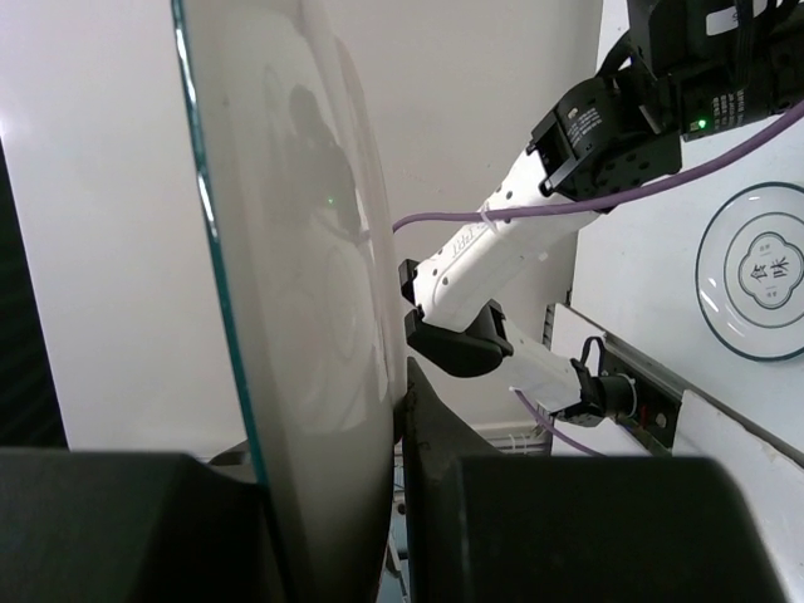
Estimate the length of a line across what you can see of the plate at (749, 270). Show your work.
Real span ~ 18.5 cm
Opposite edges: (749, 189), (749, 358)
Span in pixels = 358 - 189 = 169 px
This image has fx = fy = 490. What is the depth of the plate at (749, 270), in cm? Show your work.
Distance = focal length * real span / span in pixels = 490 * 18.5 / 169 = 53.6 cm
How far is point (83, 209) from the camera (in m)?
0.865
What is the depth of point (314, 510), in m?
0.068
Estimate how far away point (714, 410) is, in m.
0.582
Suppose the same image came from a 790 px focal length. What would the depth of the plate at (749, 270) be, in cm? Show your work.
Distance = focal length * real span / span in pixels = 790 * 18.5 / 169 = 86.5 cm
